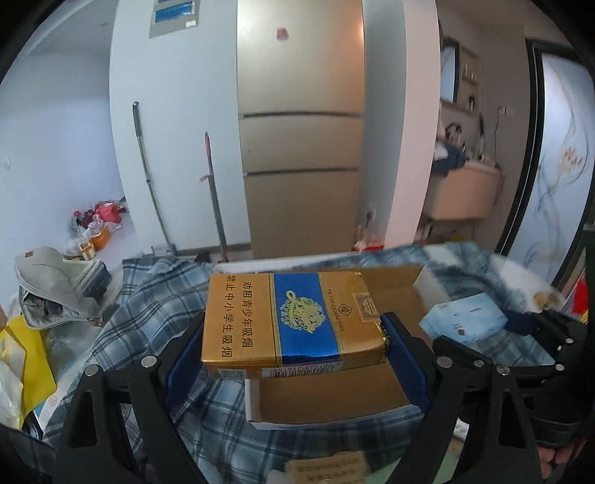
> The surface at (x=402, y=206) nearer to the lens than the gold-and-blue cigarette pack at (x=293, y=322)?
nope
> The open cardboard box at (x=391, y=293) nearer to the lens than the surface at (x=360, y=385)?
nope
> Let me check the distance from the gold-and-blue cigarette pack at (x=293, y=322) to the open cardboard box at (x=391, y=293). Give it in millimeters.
Estimated: 252 millimeters.
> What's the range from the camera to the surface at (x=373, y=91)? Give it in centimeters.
Roughly 110 centimeters from the viewpoint.
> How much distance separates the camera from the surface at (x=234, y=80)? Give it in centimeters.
Looks like 103 centimeters.
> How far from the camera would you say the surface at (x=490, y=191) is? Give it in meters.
The camera is 1.22 meters from the surface at (x=490, y=191).
